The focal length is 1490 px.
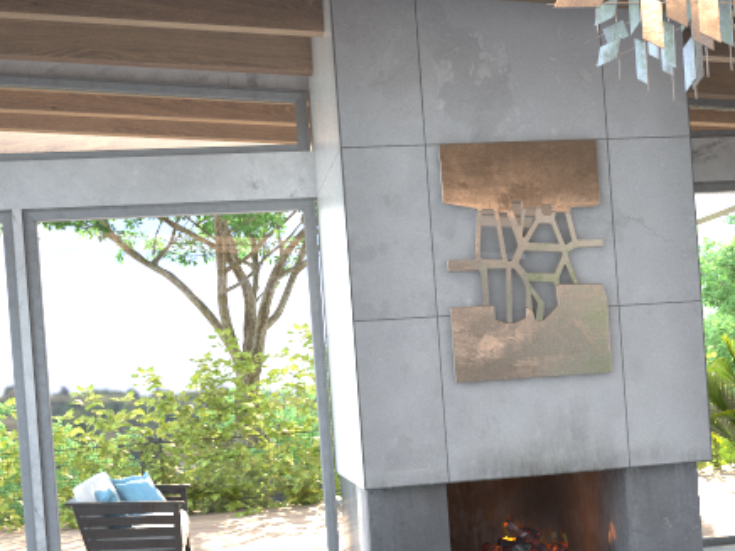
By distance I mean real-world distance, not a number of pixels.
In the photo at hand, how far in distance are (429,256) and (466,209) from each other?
345mm

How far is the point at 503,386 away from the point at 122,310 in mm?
3133

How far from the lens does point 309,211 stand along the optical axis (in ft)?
34.7

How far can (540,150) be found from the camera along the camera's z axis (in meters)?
8.56

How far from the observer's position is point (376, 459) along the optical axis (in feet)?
27.5

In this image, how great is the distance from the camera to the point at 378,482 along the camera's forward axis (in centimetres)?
836

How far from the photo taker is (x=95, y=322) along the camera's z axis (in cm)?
1042

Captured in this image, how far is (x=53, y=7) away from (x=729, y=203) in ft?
16.3

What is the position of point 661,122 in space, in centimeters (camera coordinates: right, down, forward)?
(172, -90, 869)

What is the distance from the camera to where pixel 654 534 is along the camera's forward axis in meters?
8.62

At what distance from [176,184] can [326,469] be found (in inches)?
86.2

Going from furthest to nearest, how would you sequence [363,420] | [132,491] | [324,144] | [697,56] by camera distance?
1. [132,491]
2. [324,144]
3. [363,420]
4. [697,56]

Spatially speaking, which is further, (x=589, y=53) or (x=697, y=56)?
(x=589, y=53)

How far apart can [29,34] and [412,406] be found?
11.8 feet

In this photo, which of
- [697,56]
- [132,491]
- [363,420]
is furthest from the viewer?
[132,491]

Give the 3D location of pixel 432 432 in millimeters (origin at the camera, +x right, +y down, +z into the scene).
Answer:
(363, 882, 8415)

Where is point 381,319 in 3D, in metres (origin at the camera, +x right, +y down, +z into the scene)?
(0.08, 0.25, 8.44)

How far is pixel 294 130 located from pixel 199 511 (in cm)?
271

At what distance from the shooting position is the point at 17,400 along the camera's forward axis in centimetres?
1029

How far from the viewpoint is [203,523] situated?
10372 millimetres

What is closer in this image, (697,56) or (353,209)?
(697,56)

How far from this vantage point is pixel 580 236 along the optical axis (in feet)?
28.2

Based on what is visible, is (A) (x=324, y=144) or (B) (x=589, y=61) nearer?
(B) (x=589, y=61)
